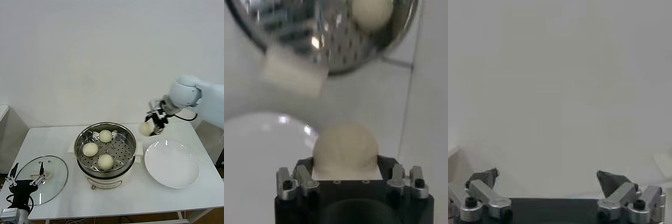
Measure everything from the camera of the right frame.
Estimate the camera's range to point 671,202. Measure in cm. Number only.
37.1

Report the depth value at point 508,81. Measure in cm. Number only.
67.5

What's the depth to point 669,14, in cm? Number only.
63.5

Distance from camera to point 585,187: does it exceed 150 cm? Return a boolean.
false

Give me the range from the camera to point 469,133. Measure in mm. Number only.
699

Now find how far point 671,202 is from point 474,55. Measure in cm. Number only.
56.5

